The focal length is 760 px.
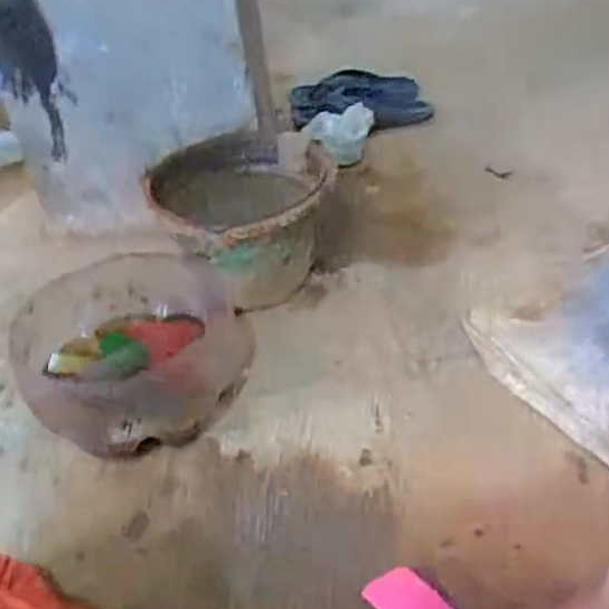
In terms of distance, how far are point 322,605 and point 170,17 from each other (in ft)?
2.418

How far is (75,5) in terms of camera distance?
978mm

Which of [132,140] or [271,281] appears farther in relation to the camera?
[132,140]

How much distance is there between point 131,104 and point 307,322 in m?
0.430

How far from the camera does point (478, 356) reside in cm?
88.0

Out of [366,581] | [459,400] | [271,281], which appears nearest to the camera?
[366,581]

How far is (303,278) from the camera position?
1022 millimetres

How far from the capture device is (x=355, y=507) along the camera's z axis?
2.456 ft

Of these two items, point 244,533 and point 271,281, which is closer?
point 244,533

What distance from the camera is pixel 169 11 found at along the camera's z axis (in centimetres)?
98.6

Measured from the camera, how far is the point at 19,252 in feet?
3.710

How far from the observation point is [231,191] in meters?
1.061

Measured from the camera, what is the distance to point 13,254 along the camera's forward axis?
113.4cm

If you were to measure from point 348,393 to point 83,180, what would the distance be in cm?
58.8

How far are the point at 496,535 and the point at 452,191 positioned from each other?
57.7 cm

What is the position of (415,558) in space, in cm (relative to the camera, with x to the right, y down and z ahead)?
(10.2, 23.2, 70.2)

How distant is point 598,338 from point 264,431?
0.392 metres

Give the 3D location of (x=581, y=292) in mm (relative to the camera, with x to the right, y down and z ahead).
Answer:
(332, -14, 929)

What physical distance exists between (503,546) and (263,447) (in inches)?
9.87

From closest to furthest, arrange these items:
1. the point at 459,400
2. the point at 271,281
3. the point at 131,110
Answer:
the point at 459,400 → the point at 271,281 → the point at 131,110

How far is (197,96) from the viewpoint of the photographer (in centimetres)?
110.3

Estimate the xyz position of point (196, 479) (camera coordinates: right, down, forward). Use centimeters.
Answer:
(-11.1, 18.0, 77.8)

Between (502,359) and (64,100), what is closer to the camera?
(502,359)
